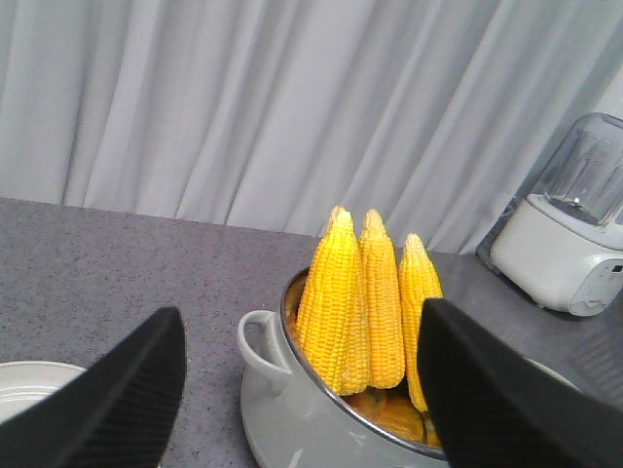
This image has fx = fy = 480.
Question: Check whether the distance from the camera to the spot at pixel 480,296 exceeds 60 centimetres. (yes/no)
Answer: Yes.

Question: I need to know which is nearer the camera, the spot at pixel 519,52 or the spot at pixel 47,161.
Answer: spot at pixel 47,161

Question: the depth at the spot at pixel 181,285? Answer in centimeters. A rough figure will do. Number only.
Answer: 63

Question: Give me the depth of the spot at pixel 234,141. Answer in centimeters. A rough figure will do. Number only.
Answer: 74

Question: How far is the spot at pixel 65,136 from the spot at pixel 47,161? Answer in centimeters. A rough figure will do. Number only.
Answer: 4

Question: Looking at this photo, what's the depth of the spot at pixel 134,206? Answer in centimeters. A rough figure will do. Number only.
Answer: 74

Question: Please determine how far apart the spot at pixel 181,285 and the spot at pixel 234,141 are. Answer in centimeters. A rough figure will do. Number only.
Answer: 24

